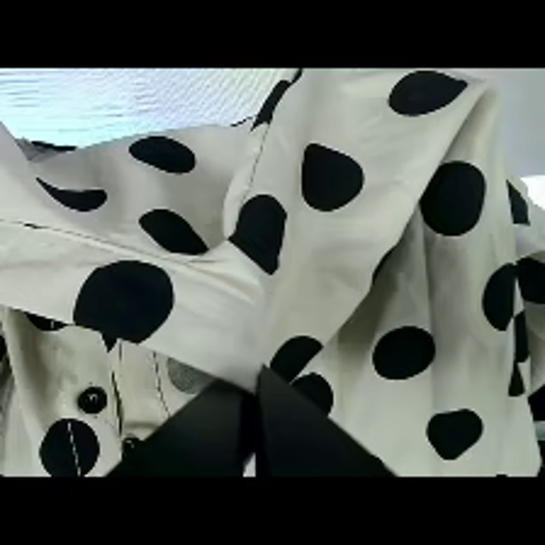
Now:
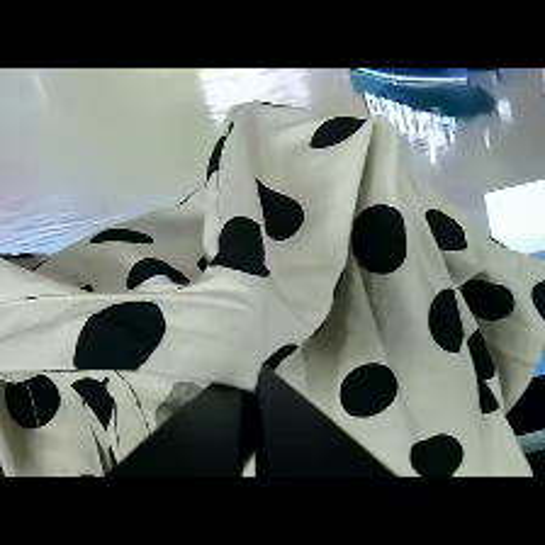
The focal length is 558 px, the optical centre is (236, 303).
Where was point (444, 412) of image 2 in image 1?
[475, 388]
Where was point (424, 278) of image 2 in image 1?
[490, 248]
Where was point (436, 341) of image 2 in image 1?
[486, 316]
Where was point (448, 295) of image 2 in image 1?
[510, 271]
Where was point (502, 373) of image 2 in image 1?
[534, 359]
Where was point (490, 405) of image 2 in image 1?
[517, 388]
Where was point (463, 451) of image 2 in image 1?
[482, 429]
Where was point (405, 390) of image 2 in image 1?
[442, 359]
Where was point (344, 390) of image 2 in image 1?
[378, 350]
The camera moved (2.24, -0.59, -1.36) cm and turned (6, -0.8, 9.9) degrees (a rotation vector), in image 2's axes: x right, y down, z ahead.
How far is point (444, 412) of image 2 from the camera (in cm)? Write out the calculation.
Match in image 1: (475, 388)
Lens distortion: small
With the camera's turn undone = (475, 388) rotated by (-6, 0.8, -9.9) degrees = (505, 405)
Disparity in x = 505 − 444 = 61 px
Pixels from centre = 505 − 236 = 269 px
Depth = (focal length × move right − pixels from centre × move ahead) / disparity = (558 × 2.24 − 269 × (-1.36)) / 61 = (1249.92 − (-365.84)) / 61 = 1615.76 / 61 = 26.5 cm
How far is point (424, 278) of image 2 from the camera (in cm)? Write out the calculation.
Match in image 1: (490, 248)
Lens distortion: small
With the camera's turn undone = (490, 248) rotated by (-6, 0.8, -9.9) degrees = (489, 263)
Disparity in x = 489 − 424 = 65 px
Pixels from centre = 489 − 236 = 253 px
Depth = (focal length × move right − pixels from centre × move ahead) / disparity = (558 × 2.24 − 253 × (-1.36)) / 65 = (1249.92 − (-344.08)) / 65 = 1594 / 65 = 24.5 cm
